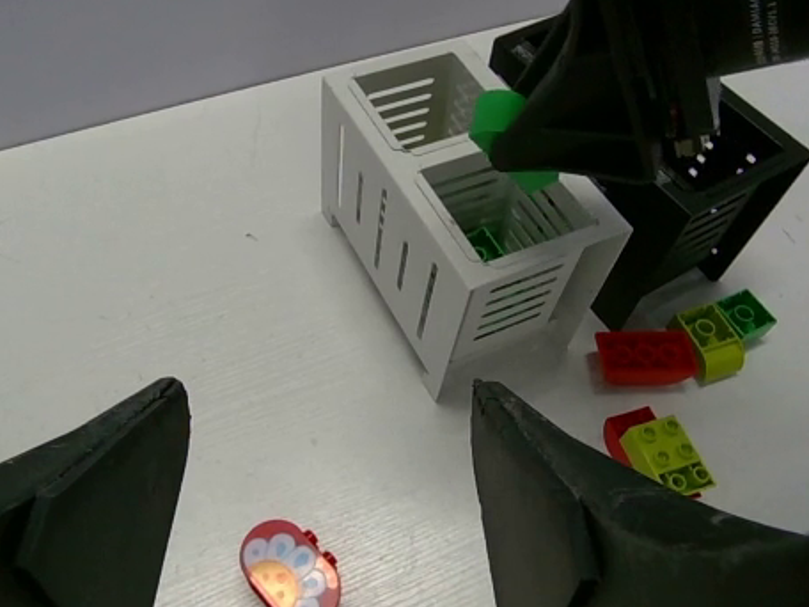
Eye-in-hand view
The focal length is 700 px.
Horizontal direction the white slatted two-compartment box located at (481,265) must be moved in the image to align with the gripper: left.
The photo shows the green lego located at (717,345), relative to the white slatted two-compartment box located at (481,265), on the right.
